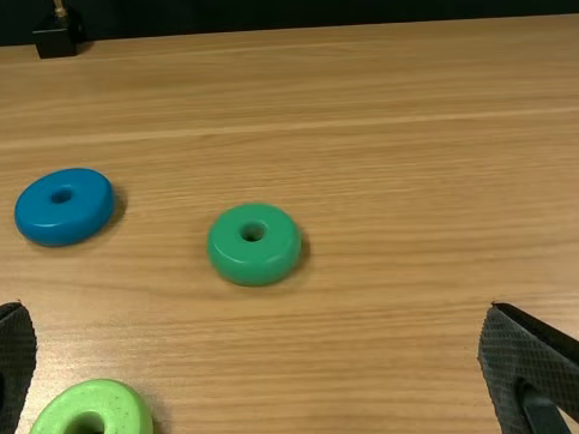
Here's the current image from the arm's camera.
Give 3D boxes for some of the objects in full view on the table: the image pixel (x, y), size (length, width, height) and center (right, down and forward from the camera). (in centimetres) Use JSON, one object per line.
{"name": "dark green ring", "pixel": [248, 243], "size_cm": [5.5, 5.0, 2.1], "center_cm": [-2.1, 2.0, 29.2]}

